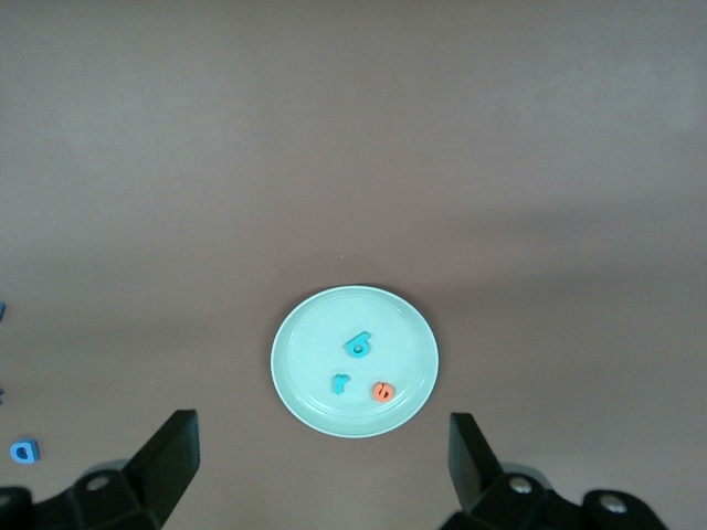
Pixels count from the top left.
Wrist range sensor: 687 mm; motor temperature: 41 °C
1. Need depth of the green plate seen at column 309, row 353 from the camera. Report lengths in mm. Return JSON.
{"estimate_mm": 522}
2. What distance is the point at column 548, row 205 from the camera at (mm)? Return JSON.
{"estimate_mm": 484}
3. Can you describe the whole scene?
A plain grey-brown surface fills the view, with a pale turquoise plate on it carrying two blue pieces and one orange piece. More small blue pieces lie at the left edge, one of them cut off by the frame. Two black gripper fingers reach in from the bottom corners.
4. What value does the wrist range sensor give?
The wrist range sensor reads 687 mm.
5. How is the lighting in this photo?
Dim and soft, slightly uneven
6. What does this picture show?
A round mint-green plate holding three small coloured pieces sits on a plain grey-brown surface in front of a black gripper.
